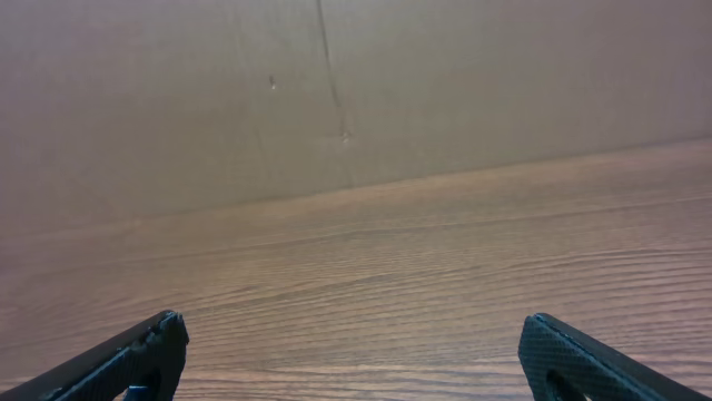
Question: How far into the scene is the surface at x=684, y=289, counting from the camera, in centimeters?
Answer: 30.8 centimeters

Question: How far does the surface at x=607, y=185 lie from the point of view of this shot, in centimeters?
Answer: 48.0 centimeters

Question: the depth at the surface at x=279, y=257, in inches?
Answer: 19.3 inches

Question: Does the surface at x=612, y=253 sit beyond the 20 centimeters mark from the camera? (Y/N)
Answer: Y

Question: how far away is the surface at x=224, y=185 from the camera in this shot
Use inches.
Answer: 26.9 inches

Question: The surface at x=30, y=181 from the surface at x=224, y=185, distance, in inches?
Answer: 16.4 inches

